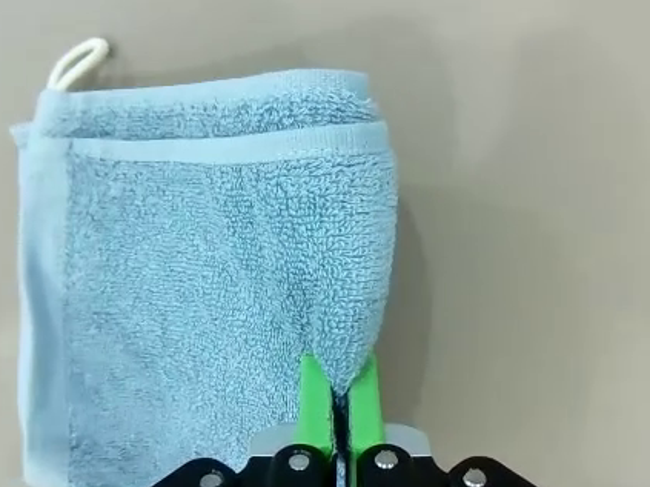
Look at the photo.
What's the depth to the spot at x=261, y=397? 15.4 centimeters
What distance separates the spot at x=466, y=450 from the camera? 20.7 centimeters
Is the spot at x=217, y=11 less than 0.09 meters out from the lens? nope
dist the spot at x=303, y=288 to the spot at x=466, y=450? 11.6 centimeters
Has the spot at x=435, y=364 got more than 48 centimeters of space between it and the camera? nope
